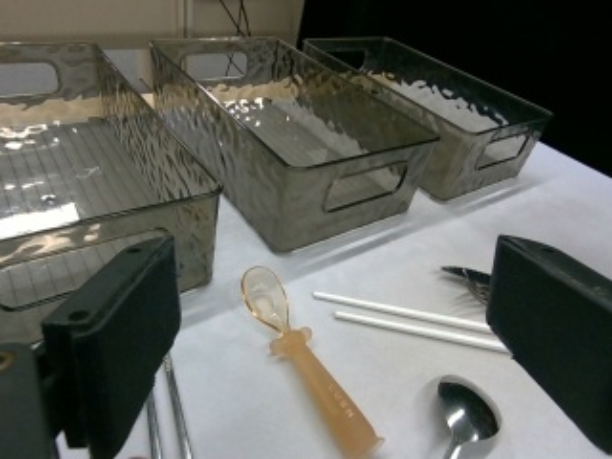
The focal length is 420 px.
Estimate depth: the tan plastic spoon near (308, 373). Measure in cm. Number only.

23

In terms of depth, which comes first from the camera: the spot at (414, 421) or the spot at (349, 161)?

spot at (414, 421)

Distance of the metal spoon near (469, 417) from the lens (cm)? Number only.

22

Which is nearer to us in this shot, the spot at (427, 155) or the spot at (31, 218)?

spot at (31, 218)

Who's closer to the camera, the spot at (121, 324) or the spot at (391, 282)?

spot at (121, 324)

I want to know how far the spot at (2, 100) is from the camera. Measure in cm. Number only.

37

how far apart the tan plastic spoon near (308, 373) and the spot at (349, 161)
Measure in cm. Number only.

14

